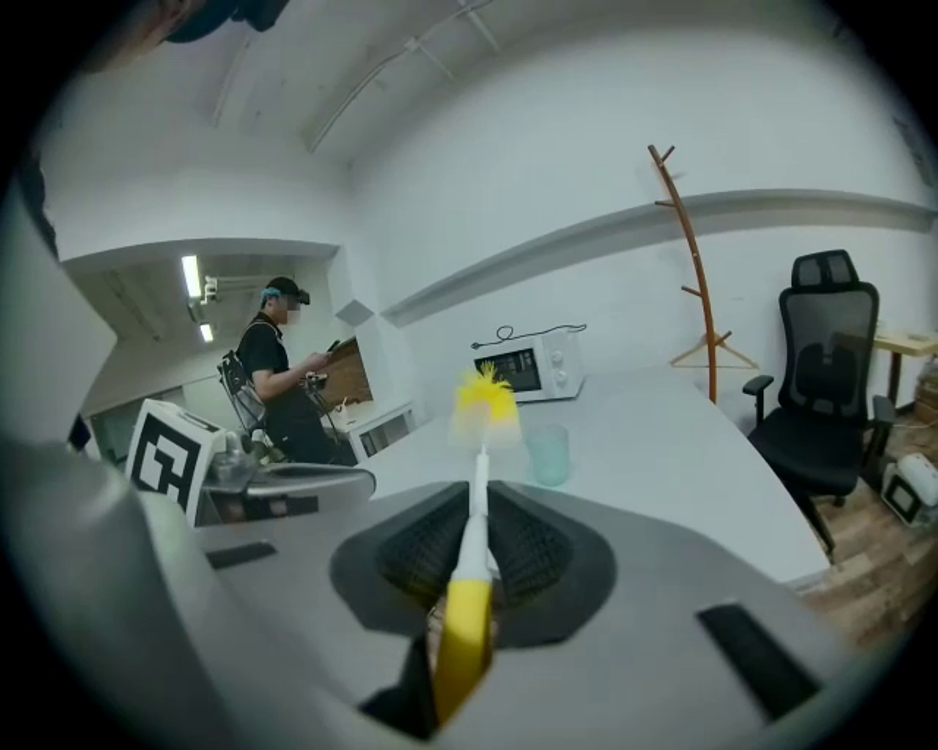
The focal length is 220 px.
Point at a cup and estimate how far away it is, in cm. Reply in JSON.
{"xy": [550, 453], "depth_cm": 36.5}
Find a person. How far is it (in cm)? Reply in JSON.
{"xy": [280, 388], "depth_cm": 92.4}
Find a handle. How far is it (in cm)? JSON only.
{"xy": [472, 529], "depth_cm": 9.4}
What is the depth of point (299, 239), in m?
1.24
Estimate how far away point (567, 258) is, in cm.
106.1
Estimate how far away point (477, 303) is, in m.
1.39
